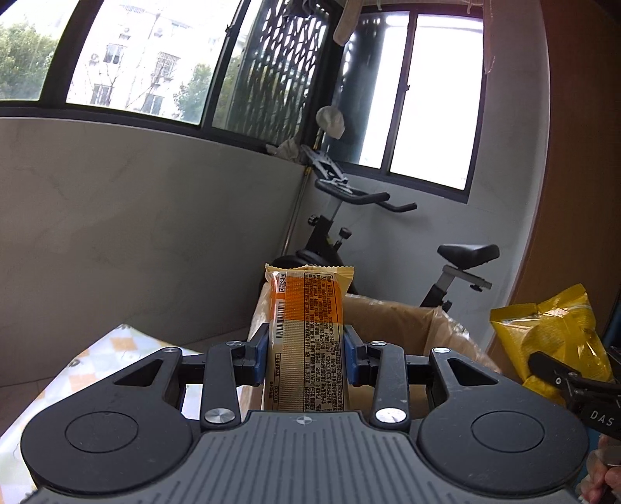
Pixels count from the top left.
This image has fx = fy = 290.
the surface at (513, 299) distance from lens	0.575 m
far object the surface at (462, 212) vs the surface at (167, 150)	the surface at (462, 212)
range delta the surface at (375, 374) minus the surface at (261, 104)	-1.368 m
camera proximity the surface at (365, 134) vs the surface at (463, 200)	the surface at (463, 200)
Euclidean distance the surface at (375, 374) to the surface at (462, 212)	1.254 m
